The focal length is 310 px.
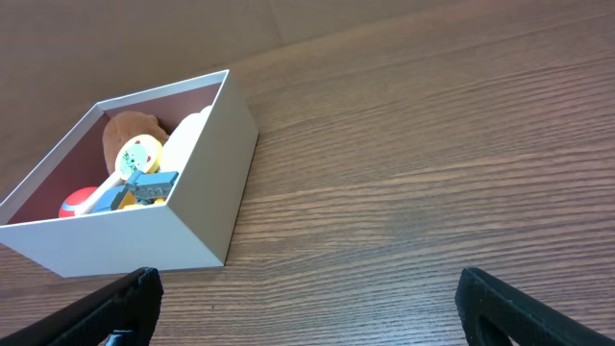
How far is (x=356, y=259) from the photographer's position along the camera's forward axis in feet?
0.811

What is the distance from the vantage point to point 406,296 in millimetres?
217

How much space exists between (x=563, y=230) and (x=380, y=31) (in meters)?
0.412

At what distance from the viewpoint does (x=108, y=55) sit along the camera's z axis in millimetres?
610

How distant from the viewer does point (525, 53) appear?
36.8cm

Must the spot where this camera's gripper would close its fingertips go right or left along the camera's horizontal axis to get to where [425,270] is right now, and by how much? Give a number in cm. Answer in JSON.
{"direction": "right", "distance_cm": 8.8}

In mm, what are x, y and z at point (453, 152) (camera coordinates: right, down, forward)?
(141, -18, 295)

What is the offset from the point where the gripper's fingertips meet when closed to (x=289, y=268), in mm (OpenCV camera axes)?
(-12, 46, 165)

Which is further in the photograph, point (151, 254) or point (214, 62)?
point (214, 62)

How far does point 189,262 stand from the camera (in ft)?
0.901

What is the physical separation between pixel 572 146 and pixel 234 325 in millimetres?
314

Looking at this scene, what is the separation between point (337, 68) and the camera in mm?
470

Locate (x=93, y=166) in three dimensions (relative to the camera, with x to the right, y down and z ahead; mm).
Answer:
(-256, -6, 375)

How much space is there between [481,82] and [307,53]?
11.36 inches

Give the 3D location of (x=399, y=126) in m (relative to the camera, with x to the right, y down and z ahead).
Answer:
(0.104, -0.050, 0.342)

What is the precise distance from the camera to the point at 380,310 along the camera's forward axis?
21.6 centimetres

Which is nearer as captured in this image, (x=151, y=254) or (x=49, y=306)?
(x=151, y=254)

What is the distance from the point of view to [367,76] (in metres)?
0.431

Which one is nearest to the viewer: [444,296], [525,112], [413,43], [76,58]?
[444,296]

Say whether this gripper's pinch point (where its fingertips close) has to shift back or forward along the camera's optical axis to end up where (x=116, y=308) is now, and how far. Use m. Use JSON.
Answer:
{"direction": "back", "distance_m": 0.019}

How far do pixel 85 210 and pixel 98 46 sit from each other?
45.6 cm

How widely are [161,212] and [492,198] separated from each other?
0.255 m

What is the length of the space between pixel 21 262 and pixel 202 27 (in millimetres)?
448

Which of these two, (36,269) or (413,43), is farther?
(413,43)

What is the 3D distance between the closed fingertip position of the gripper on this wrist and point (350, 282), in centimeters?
15.4

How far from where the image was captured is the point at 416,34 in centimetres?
47.7

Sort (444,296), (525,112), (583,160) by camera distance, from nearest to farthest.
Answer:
(444,296) < (583,160) < (525,112)
